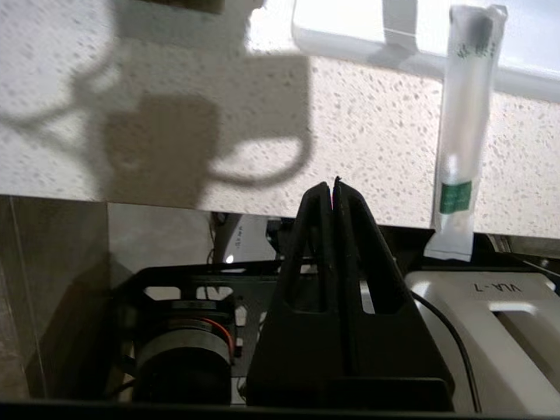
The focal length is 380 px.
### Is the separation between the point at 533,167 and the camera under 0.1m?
no

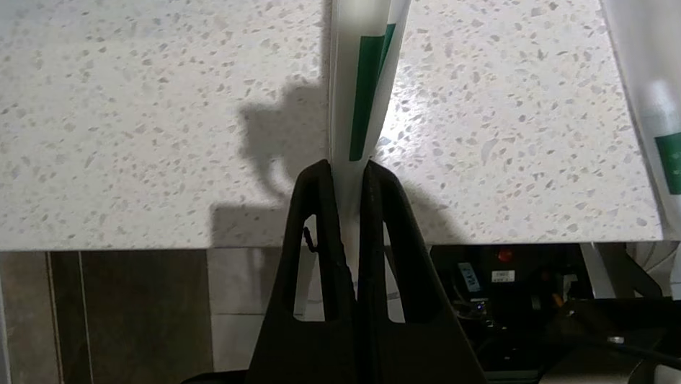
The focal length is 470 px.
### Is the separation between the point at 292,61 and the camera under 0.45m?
yes

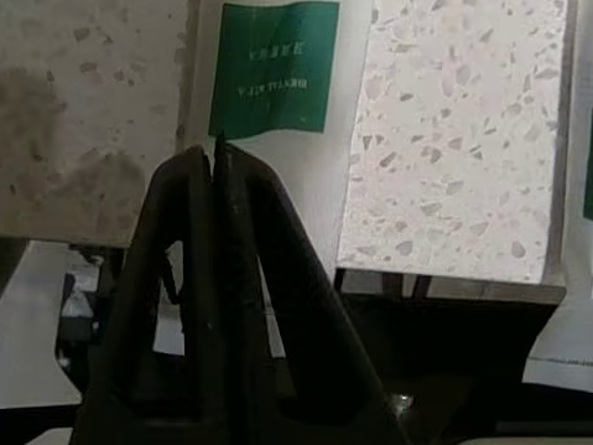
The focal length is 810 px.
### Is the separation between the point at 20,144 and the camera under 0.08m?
no

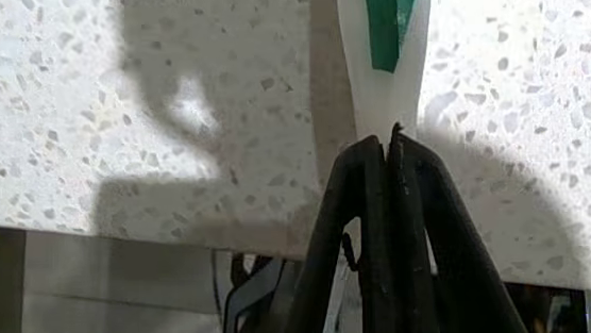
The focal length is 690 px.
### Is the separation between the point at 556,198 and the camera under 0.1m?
no

